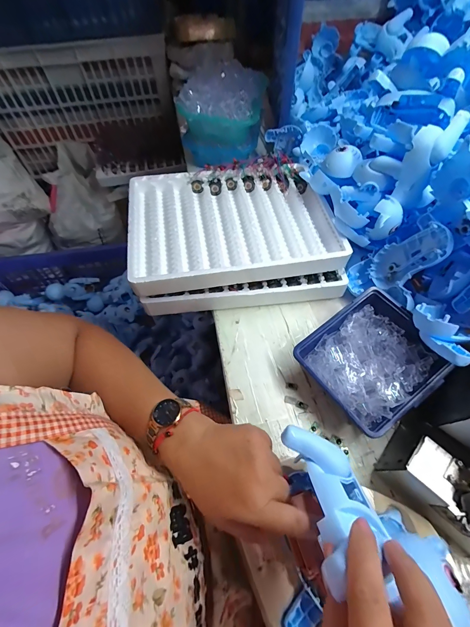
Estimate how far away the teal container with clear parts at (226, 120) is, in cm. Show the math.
Endpoints: (221, 61), (221, 165)
Physical size ≈ 25.4 cm
Apparent size = 165 - 61 = 104 px
Focal length ≈ 280 px
Distance from the camera = focal length × physical size / apparent size = 280 × 25.4 / 104 = 68.4 cm
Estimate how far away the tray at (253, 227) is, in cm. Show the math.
Endpoints: (127, 270), (352, 248)
Physical size ≈ 39.5 cm
Apparent size = √((352 - 127)² + (270 - 248)²) = 226 px
Distance from the camera = focal length × physical size / apparent size = 280 × 39.5 / 226 = 48.9 cm
